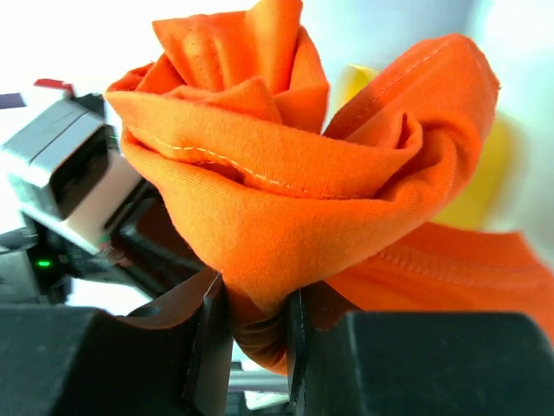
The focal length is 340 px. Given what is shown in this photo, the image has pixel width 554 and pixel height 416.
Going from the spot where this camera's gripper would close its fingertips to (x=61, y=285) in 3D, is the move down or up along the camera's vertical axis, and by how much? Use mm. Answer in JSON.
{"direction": "down", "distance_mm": 40}

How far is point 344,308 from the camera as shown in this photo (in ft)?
0.259

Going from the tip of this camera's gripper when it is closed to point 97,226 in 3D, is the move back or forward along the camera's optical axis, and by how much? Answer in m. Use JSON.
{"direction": "forward", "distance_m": 0.027}

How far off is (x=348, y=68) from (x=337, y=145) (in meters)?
0.368

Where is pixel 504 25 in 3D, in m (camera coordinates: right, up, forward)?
(0.219, 0.181, 0.324)

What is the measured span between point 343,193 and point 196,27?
7.1 cm

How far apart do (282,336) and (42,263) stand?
0.689ft

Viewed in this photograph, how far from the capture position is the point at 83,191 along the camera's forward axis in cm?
17.3

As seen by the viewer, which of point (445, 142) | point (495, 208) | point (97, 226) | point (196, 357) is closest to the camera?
point (196, 357)

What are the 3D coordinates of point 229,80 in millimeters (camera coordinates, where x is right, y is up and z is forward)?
(-15, 43, 108)

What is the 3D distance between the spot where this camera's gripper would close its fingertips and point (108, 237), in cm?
8.5

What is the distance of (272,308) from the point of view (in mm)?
104

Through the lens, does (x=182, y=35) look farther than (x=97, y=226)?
No

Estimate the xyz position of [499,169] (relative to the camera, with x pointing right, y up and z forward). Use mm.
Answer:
(188, 37, 285)

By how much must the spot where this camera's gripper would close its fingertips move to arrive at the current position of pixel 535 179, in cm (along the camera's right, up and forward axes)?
(22.4, 4.5, 13.4)

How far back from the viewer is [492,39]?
1.113ft

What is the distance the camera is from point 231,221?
0.086 m

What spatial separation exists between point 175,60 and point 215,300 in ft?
0.243

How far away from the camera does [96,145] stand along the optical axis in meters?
0.164

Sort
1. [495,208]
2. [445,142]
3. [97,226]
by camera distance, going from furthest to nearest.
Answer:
[495,208], [97,226], [445,142]

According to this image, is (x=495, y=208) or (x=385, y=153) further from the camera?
(x=495, y=208)

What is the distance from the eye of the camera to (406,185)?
0.292ft

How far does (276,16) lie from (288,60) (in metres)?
0.013

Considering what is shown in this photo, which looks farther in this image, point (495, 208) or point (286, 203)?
point (495, 208)

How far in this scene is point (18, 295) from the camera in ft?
0.781

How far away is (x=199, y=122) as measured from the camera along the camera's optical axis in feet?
0.268

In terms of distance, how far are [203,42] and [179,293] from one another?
76mm
